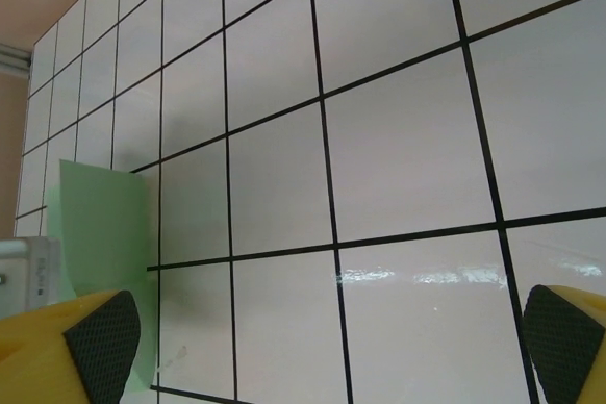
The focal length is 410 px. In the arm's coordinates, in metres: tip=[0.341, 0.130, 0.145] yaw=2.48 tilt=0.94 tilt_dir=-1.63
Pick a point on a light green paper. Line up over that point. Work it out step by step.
Light green paper: pixel (98, 206)
Going straight down, the gripper lands at: (503, 284)
Offset right in the image ≈ -0.313 m
Offset up in the image ≈ 0.064 m
Image right, in the arm's axes = (cos(yaw), sin(yaw)) = (cos(2.48), sin(2.48)) = (-0.789, 0.614)
Image up, in the arm's axes = (-sin(yaw), cos(yaw)) = (-0.614, -0.789)
Move = offset right × image right + offset up × image up = -0.313 × (-0.789, 0.614) + 0.064 × (-0.614, -0.789) = (0.208, -0.243) m
Goal = tip + move = (0.341, 0.130) + (0.208, -0.243) = (0.549, -0.113) m
Length of the move = √(0.208² + (-0.243)²) = 0.320 m
Lined up before moving (within 0.02 m)? 0.320 ≥ 0.02, so no
